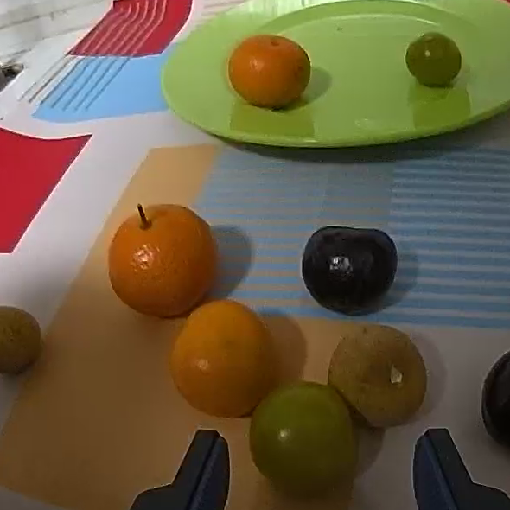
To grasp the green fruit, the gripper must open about 28mm.
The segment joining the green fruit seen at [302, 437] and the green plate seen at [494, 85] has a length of 196mm.
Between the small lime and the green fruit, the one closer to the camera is the green fruit.
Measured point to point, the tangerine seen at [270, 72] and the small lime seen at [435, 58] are 81mm apart.
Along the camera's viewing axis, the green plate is 235mm out.
